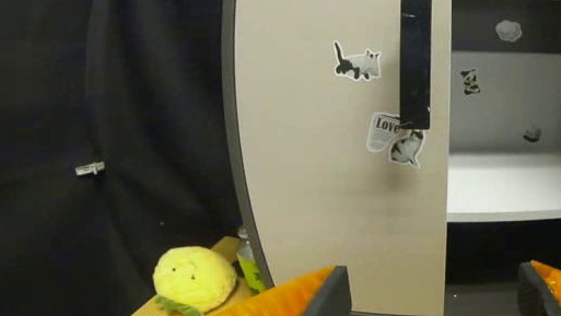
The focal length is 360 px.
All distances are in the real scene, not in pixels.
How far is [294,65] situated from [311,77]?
0.026 meters

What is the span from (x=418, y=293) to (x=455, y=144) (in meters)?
0.351

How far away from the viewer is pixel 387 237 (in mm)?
419

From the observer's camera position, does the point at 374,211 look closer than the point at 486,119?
Yes

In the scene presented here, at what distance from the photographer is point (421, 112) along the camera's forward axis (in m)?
0.314

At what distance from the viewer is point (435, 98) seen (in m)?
0.332

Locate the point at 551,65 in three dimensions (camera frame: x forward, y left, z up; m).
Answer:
(0.479, -0.491, 0.191)

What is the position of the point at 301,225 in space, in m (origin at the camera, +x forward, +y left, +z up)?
(0.464, -0.023, -0.101)

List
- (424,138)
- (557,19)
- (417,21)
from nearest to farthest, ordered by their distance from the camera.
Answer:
(417,21) < (424,138) < (557,19)

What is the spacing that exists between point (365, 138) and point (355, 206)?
0.326 feet

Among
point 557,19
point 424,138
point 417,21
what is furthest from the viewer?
point 557,19

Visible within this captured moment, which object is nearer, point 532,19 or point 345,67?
point 345,67

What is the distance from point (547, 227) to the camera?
0.544 m

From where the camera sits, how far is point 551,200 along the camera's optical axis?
0.362 meters

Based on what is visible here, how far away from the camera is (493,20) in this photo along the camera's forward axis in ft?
1.643

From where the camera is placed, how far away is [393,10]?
323mm

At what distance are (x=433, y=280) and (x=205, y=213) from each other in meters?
0.766

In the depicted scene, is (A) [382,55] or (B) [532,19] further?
(B) [532,19]

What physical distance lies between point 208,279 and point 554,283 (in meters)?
0.706

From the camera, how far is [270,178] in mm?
455

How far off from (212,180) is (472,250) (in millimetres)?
703

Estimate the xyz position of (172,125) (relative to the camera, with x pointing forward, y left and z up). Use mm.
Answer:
(976, 318, 90)

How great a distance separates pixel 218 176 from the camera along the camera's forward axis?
0.987m
